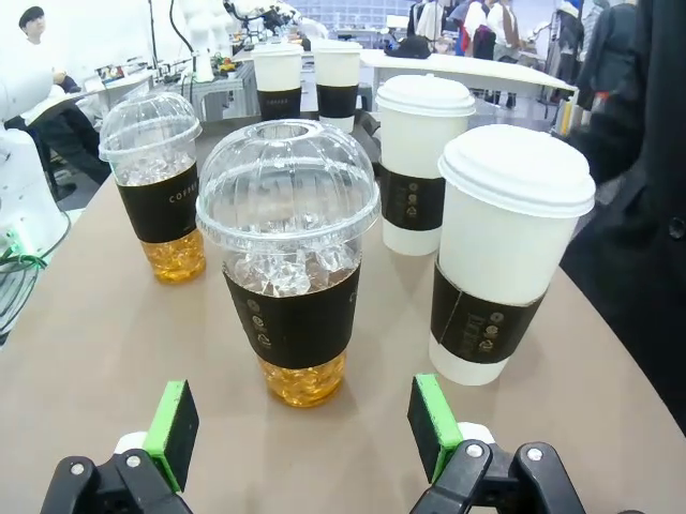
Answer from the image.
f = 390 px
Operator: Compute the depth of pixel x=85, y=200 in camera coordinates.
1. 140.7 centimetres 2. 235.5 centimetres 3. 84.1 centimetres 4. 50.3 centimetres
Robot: 2. 235.5 centimetres
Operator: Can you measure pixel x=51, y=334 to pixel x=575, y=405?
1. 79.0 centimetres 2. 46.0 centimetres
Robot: 2. 46.0 centimetres
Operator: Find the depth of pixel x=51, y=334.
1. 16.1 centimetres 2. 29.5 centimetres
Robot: 2. 29.5 centimetres
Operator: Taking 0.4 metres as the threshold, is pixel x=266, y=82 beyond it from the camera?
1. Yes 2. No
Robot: 1. Yes
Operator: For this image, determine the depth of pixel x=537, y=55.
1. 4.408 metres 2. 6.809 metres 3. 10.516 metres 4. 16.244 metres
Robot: 1. 4.408 metres
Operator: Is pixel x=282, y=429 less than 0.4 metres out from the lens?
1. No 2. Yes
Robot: 2. Yes
